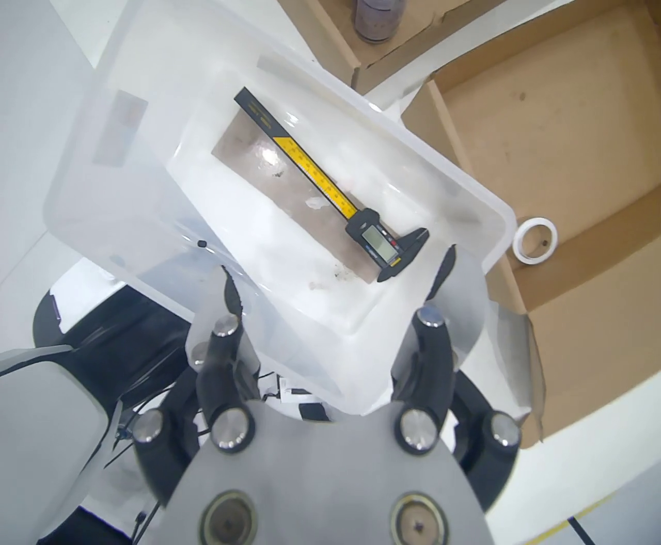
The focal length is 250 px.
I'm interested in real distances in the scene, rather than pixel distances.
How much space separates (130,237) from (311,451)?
24.7 centimetres

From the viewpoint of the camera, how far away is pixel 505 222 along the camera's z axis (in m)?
0.162

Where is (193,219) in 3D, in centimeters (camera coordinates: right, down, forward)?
(-14.4, -4.5, 26.1)

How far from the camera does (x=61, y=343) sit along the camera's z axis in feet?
2.238

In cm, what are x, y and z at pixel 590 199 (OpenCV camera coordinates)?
(28.4, -6.8, 25.0)

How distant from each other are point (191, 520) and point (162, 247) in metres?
0.246

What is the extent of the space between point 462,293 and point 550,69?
0.295 m

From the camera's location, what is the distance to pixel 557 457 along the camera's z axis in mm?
338

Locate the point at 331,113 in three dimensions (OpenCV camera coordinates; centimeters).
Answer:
(0.2, -14.3, 23.5)

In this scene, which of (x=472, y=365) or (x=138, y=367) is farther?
(x=138, y=367)

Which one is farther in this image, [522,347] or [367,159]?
[522,347]

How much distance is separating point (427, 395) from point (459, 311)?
1.36 inches

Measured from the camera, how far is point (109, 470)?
48.04 inches

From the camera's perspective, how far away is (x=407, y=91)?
0.231 meters

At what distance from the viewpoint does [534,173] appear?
0.245m

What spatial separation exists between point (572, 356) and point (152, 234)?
466mm

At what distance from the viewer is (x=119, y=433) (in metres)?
0.733

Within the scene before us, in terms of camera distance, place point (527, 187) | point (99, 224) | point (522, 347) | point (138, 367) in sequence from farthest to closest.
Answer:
1. point (138, 367)
2. point (522, 347)
3. point (527, 187)
4. point (99, 224)

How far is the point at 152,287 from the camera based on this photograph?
179 millimetres

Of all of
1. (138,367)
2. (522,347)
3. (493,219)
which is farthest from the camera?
(138,367)

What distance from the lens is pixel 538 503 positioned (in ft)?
1.189

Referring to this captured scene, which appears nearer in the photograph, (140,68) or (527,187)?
(140,68)

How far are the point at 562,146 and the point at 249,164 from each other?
321 mm
